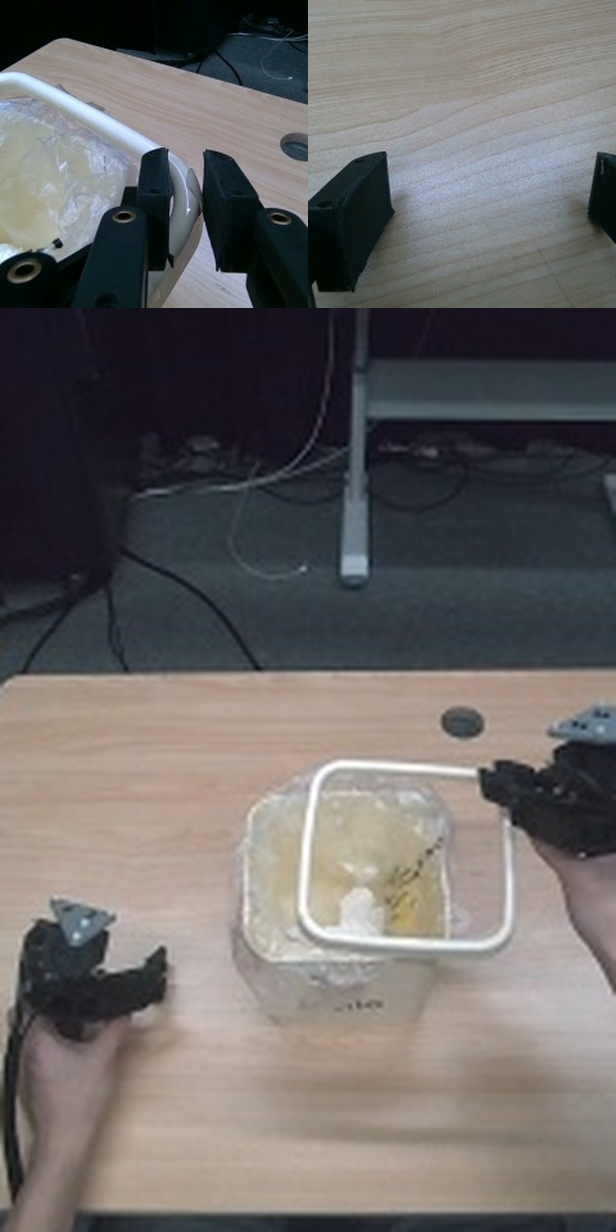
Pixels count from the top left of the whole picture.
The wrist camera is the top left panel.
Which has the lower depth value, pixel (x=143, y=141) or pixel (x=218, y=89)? pixel (x=143, y=141)
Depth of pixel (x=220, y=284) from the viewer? 25.0 cm
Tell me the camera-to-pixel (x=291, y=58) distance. 159.1 cm
